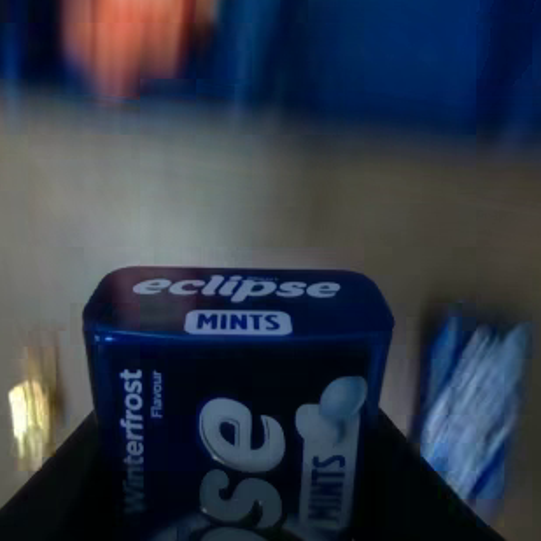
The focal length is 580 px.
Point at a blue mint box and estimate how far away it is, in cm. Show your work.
Position in the image: (238, 354)
Edges: (95, 404), (377, 404)
Apparent size = 377 - 95 = 282 px
Real size ≈ 3.2 cm
Distance = focal length * real size / apparent size = 580 * 3.2 / 282 = 6.6 cm
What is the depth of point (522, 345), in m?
0.227
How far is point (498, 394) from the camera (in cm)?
22.8
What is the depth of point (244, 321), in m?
0.063
